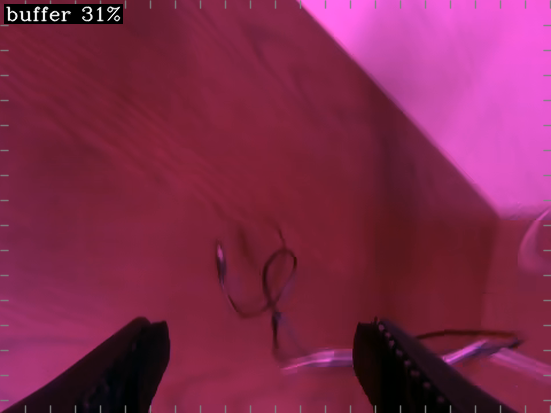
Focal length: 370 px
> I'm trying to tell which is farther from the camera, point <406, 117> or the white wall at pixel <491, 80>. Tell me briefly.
Point <406, 117> is more distant.
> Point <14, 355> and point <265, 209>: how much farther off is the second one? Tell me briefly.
0.190 metres.
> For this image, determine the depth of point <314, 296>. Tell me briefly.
Depth: 0.585 metres.
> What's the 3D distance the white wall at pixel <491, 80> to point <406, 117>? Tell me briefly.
Around 0.176 metres.
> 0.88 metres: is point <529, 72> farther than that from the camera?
No.
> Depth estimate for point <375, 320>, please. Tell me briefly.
The camera is 0.685 metres from point <375, 320>.
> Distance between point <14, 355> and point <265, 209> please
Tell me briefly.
Just about 0.326 metres.
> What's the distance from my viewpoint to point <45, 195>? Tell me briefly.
About 0.353 metres from the camera.
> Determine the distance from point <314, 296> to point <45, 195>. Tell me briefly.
Approximately 0.396 metres.
